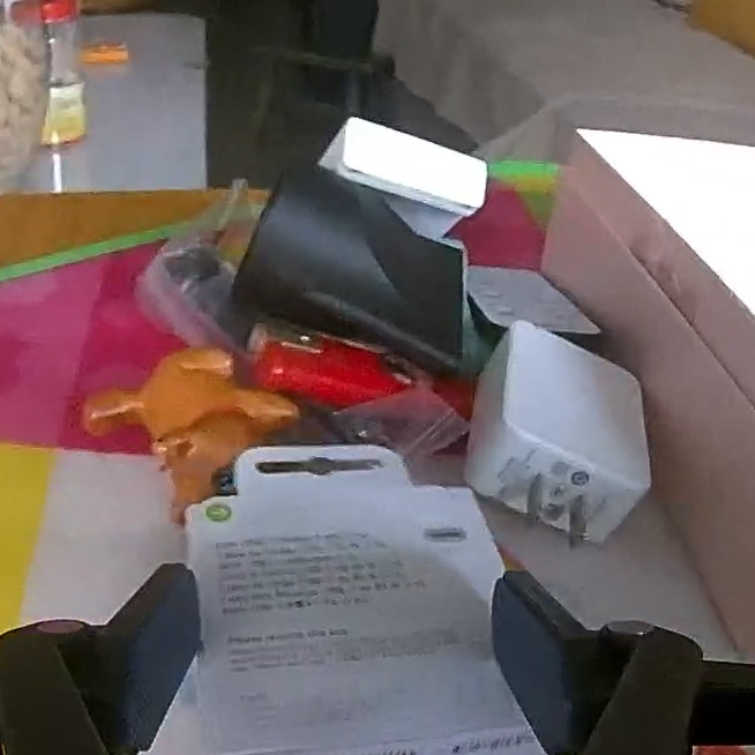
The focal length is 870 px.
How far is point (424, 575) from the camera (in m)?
0.177
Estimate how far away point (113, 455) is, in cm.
24.1
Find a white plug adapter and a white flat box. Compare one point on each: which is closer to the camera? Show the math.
White plug adapter: pixel (554, 449), depth ~ 21.5 cm
White flat box: pixel (404, 166), depth ~ 26.2 cm
Depths: 21.5 < 26.2
Answer: white plug adapter
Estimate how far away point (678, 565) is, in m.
0.221
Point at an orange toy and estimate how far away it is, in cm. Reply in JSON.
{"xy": [196, 415], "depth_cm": 22.1}
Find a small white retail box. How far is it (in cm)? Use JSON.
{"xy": [358, 622], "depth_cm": 16.7}
